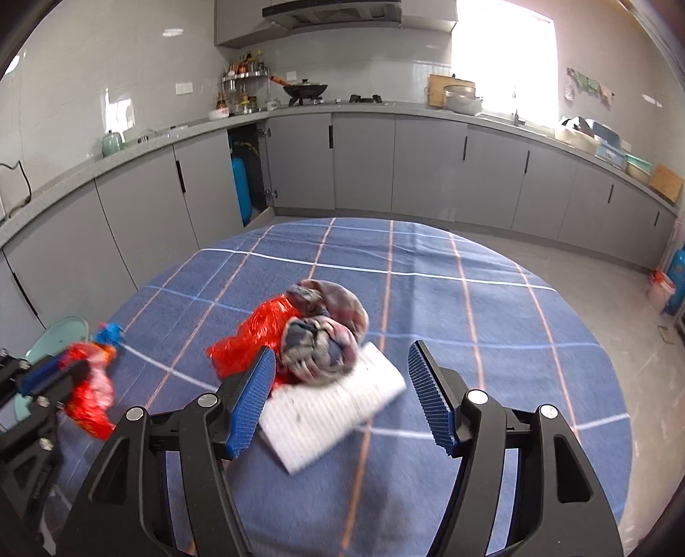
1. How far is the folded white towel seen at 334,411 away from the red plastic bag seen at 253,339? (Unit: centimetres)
7.4 cm
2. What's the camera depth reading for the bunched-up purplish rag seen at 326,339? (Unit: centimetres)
16.2 cm
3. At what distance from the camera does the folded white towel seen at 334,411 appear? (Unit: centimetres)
15.7 cm
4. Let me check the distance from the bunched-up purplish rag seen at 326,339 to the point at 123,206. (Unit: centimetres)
93.7 cm
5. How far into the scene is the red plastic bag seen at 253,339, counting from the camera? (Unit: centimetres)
17.3 cm
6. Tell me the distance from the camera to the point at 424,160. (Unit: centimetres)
141.2 cm
